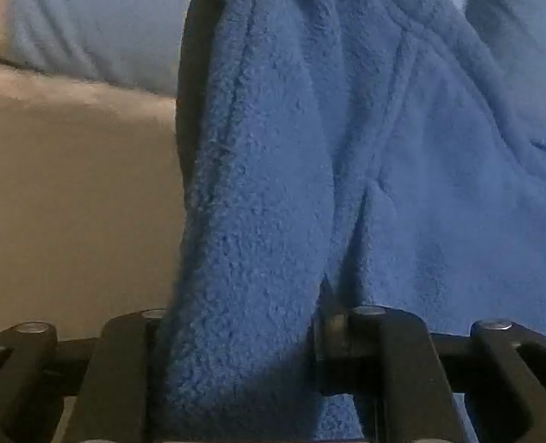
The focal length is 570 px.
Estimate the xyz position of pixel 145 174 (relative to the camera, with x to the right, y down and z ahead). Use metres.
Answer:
(-0.094, -0.034, 0.417)

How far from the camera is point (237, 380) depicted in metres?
0.096

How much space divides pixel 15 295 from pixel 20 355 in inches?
9.93

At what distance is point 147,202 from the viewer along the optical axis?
1.304 ft

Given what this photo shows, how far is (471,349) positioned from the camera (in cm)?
9.8

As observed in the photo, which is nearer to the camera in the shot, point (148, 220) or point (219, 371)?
point (219, 371)

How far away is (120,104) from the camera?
1.523ft

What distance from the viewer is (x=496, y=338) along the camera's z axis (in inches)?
3.69

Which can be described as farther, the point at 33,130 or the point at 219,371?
the point at 33,130

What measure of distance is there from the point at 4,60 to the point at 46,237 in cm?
19.8

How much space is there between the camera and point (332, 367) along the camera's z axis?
103 mm

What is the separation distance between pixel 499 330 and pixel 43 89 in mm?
445

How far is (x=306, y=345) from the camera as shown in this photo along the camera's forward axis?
4.25 inches

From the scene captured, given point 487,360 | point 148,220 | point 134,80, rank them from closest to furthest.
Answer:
point 487,360 → point 148,220 → point 134,80

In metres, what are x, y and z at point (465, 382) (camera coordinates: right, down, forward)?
(0.035, 0.030, 0.098)

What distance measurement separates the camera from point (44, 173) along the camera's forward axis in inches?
15.42

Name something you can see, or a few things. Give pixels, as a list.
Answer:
- fleece garment [460,194]

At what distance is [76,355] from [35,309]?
0.240m
